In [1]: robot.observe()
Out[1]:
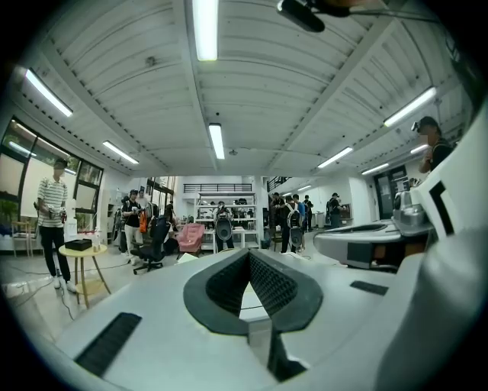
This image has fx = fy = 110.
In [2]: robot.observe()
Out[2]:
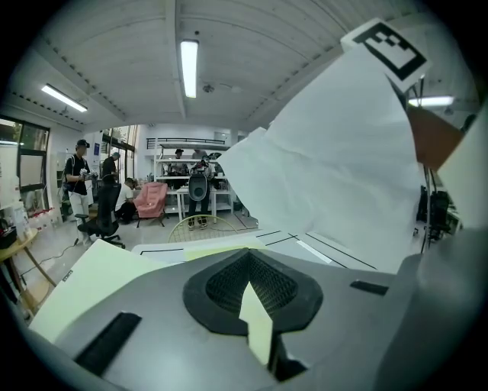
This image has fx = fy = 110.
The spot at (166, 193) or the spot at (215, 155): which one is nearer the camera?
the spot at (166, 193)

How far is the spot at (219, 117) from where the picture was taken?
10.0 feet

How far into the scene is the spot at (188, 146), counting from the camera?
8.6 feet

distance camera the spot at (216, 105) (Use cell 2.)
8.0 feet

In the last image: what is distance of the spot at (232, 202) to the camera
10.4 feet

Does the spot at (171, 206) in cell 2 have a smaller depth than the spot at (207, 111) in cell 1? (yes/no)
no

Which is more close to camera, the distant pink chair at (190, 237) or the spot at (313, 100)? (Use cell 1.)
the spot at (313, 100)

